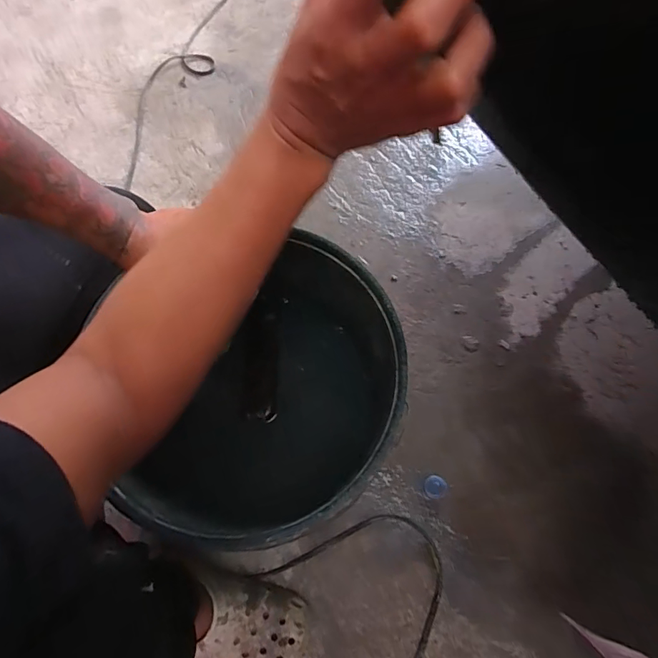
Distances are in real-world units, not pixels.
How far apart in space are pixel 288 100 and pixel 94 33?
1101 mm

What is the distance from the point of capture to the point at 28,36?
1041mm

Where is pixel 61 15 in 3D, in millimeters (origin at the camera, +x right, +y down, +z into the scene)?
(-638, -747, 1059)

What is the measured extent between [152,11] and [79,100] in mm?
319

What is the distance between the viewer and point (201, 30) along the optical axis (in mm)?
1053

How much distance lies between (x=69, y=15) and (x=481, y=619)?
147.6 cm

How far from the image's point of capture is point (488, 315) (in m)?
0.780

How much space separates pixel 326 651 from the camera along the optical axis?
576 mm

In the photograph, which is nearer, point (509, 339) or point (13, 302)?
point (13, 302)

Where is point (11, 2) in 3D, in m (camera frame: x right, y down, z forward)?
(-0.743, -0.765, 1.042)

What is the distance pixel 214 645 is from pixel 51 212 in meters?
0.499

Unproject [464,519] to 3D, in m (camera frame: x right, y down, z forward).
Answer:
(0.197, 0.277, 0.646)

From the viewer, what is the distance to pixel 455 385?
727mm

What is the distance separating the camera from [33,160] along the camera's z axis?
323 millimetres

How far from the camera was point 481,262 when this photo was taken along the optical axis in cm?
82.4

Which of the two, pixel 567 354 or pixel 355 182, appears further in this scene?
pixel 355 182

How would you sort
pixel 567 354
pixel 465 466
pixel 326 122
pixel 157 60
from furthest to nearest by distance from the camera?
pixel 157 60 → pixel 567 354 → pixel 465 466 → pixel 326 122

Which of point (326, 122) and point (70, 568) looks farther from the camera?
point (326, 122)

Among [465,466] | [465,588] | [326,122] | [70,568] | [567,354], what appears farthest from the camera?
[567,354]

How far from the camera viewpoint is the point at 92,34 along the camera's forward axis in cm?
104.1

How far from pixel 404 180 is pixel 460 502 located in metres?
0.606

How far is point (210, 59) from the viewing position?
1004 millimetres

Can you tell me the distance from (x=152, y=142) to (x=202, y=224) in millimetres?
762
